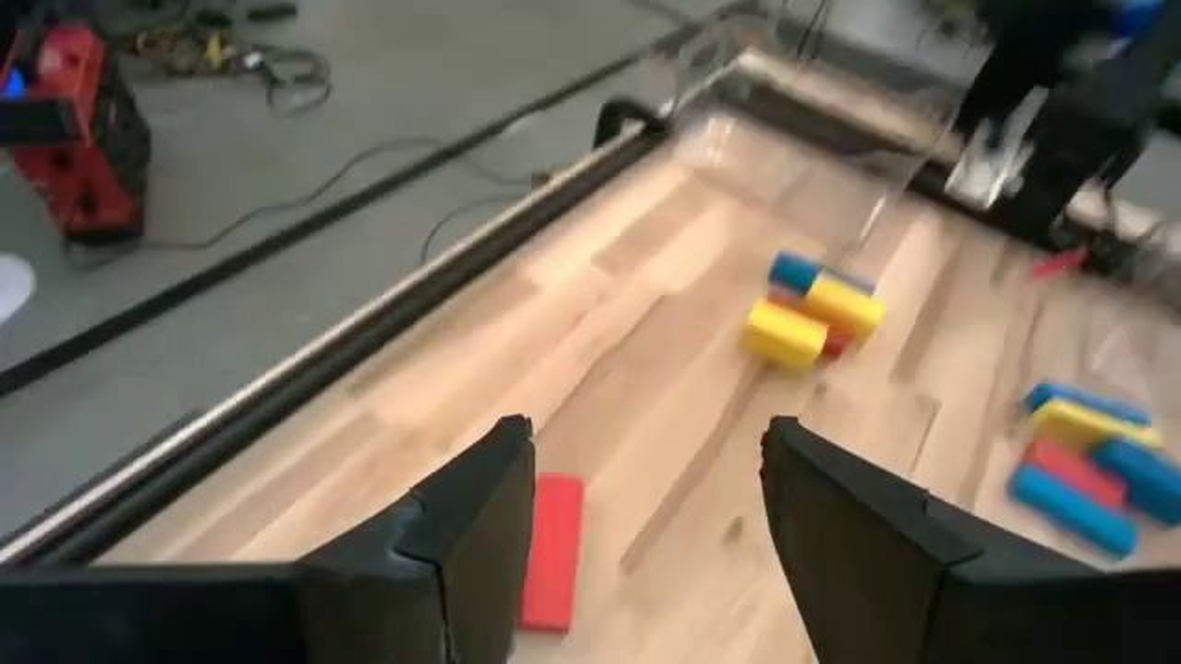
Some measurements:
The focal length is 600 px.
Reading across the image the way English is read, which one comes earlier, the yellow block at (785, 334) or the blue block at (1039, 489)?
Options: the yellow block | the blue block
the yellow block
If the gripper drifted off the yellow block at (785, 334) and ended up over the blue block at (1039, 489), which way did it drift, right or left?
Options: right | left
right
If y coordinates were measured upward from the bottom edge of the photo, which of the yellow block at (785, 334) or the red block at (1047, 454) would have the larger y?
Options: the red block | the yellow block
the yellow block
